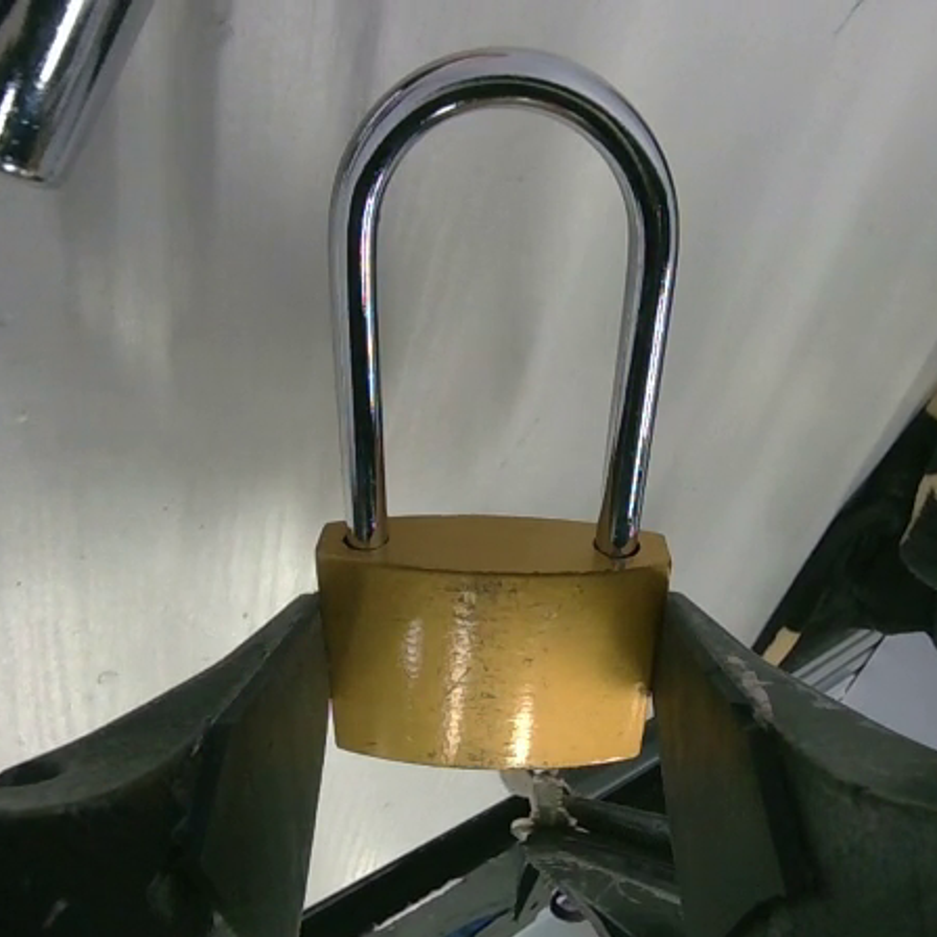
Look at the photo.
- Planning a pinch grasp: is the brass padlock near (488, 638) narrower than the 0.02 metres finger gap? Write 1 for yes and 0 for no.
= 0
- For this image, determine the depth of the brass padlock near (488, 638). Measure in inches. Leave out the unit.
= 4.9
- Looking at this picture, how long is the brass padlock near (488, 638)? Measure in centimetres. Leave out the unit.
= 10.2
